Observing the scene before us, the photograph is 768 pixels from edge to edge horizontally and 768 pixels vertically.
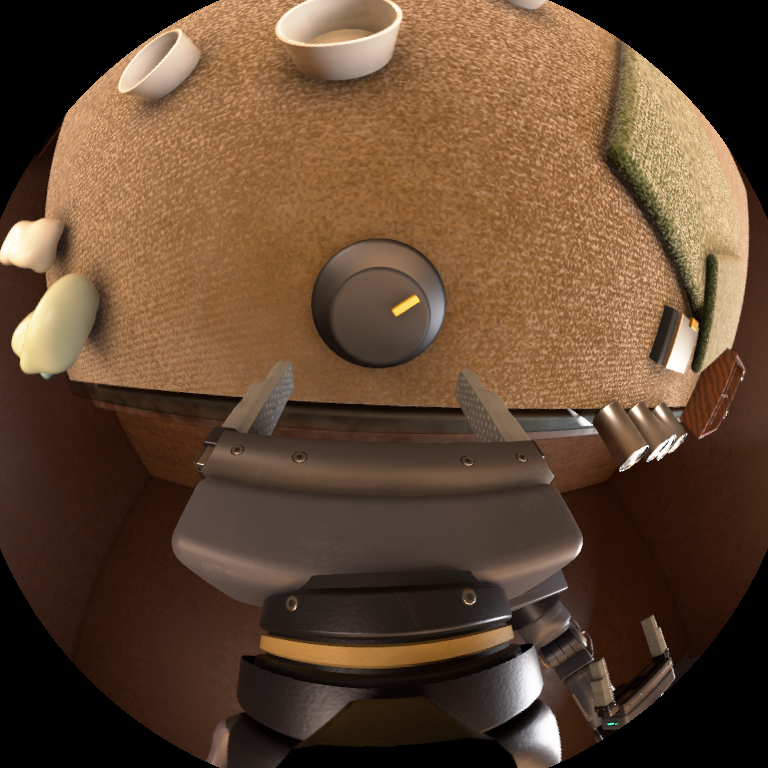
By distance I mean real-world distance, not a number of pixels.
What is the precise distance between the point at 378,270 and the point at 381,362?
63 millimetres

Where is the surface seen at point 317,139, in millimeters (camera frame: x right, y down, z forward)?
(-52, -191, 126)

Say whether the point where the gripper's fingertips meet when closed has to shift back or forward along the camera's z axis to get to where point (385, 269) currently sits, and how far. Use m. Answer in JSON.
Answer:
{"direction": "back", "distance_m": 0.019}

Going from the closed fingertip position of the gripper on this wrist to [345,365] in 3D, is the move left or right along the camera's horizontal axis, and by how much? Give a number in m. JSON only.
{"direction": "left", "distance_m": 0.030}

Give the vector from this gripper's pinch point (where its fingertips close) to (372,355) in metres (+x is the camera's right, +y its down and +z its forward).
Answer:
(-0.003, -0.016, 0.008)

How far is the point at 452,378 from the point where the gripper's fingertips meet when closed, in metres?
0.103

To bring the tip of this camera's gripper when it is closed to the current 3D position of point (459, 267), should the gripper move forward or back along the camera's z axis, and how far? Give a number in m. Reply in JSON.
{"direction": "forward", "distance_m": 0.022}

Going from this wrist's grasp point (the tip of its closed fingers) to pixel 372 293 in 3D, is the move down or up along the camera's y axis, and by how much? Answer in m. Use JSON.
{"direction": "up", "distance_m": 0.053}

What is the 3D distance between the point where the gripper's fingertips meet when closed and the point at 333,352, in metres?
0.073

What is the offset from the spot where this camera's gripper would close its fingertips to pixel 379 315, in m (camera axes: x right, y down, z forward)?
(0.002, -0.040, -0.006)

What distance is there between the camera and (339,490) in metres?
0.060

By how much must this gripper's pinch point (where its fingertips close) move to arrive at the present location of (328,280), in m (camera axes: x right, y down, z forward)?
(-0.037, -0.075, 0.013)

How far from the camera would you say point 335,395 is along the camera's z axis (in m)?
0.242

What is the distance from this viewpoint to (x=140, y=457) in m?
1.357

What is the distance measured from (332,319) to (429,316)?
6.4 centimetres

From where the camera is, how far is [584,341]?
221 millimetres

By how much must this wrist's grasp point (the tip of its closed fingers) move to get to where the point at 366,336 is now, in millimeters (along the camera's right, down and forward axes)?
(-7, -28, 1)

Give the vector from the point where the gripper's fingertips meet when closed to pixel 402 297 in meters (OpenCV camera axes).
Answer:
(0.017, -0.051, -0.011)

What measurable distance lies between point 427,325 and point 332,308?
0.063 m

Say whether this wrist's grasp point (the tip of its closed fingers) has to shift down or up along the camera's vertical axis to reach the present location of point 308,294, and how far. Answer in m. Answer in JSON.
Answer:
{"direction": "up", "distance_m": 0.070}
